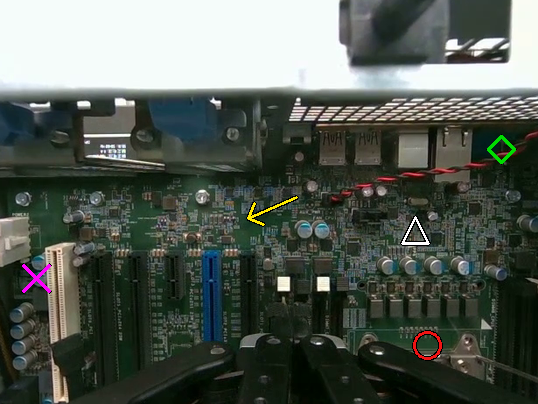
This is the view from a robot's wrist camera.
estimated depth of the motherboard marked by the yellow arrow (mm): 192
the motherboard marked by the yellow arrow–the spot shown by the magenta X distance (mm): 120
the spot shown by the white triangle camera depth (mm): 192
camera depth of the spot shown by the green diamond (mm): 186
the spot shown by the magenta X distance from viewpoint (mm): 185
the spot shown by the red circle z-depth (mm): 196
